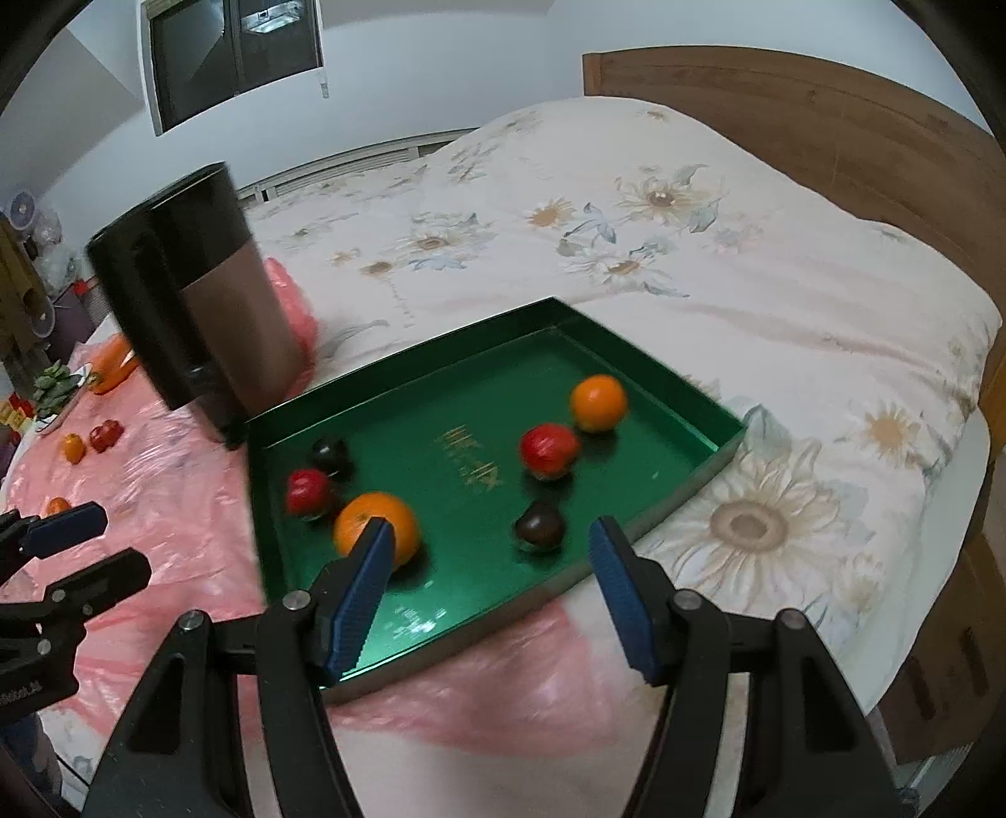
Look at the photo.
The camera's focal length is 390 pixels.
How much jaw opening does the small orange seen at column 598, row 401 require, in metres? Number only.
0.039
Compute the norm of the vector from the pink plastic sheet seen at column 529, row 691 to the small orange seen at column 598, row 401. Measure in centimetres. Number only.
18.0
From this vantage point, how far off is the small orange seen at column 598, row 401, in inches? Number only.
9.8
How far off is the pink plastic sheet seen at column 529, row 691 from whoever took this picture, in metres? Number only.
0.149
